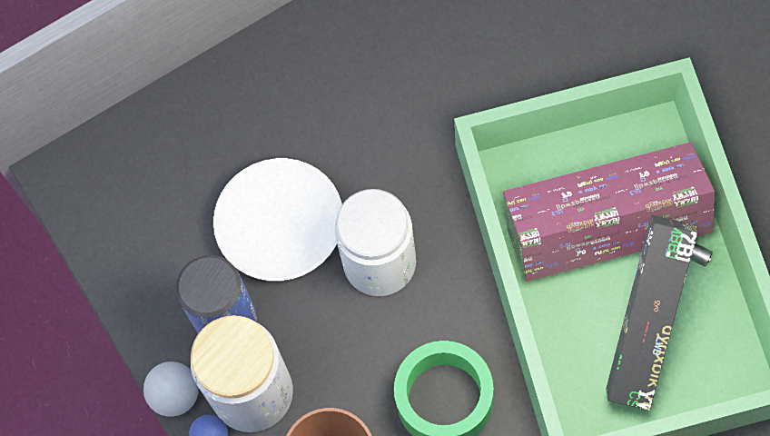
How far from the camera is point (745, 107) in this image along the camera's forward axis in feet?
5.735

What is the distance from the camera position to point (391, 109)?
1.773 meters

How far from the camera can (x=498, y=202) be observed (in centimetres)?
172.3

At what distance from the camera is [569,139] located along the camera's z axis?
1744mm

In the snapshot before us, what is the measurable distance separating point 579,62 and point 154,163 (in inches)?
19.23

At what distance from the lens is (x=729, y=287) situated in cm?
167.4

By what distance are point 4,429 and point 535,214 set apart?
107.1 centimetres

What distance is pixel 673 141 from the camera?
1.736 meters

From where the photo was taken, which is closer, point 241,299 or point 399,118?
point 241,299

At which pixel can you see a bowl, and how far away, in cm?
[277,219], 173.1 cm

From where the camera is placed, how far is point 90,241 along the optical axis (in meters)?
1.739

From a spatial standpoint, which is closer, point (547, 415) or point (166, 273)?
point (547, 415)

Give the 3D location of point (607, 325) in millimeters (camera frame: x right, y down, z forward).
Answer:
(233, 113, 1667)

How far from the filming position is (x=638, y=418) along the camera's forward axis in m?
1.631

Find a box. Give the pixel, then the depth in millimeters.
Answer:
[606, 210], 1620 millimeters

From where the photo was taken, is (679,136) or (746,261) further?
(679,136)

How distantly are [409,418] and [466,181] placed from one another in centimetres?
28.4

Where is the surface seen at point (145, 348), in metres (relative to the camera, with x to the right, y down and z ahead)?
(-0.255, 0.139, 1.692)

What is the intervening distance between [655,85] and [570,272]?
0.220 metres
